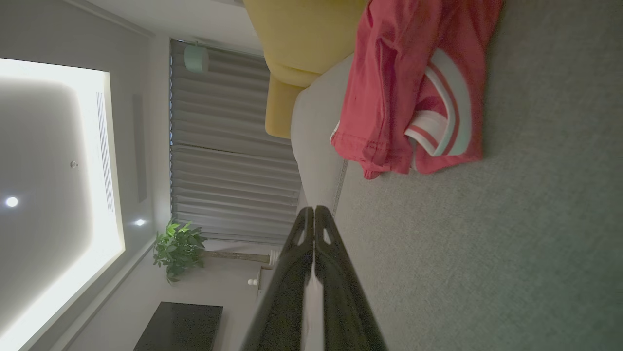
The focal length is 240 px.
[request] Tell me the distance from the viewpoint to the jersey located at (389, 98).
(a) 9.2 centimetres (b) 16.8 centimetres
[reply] b
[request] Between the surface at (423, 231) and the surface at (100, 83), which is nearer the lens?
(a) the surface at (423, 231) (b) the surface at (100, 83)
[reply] a
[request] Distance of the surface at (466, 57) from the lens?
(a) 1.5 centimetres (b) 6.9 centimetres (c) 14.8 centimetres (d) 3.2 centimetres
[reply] c
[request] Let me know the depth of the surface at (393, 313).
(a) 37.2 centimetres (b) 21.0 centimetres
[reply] b
